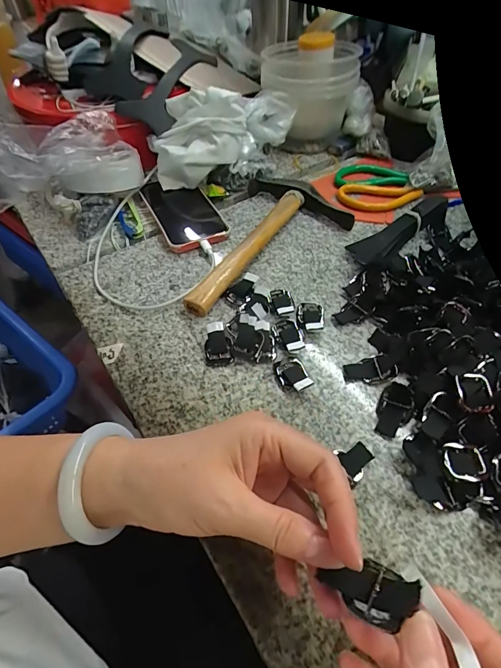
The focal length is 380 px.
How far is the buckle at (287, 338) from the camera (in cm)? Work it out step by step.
Endpoints: (280, 320), (297, 351)
Physical size ≈ 3.3 cm
Size in pixels = √((297 - 280)² + (351 - 320)²) = 35 px
Depth = focal length · physical size / size in pixels = 380 · 3.3 / 35 = 35.8 cm
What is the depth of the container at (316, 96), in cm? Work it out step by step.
Endpoints: (260, 77), (360, 77)
Physical size ≈ 14.5 cm
Size in pixels = 360 - 260 = 100 px
Depth = focal length · physical size / size in pixels = 380 · 14.5 / 100 = 55.1 cm
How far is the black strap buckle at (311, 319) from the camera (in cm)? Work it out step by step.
Endpoints: (310, 302), (310, 332)
Physical size ≈ 2.9 cm
Size in pixels = 332 - 302 = 30 px
Depth = focal length · physical size / size in pixels = 380 · 2.9 / 30 = 36.7 cm
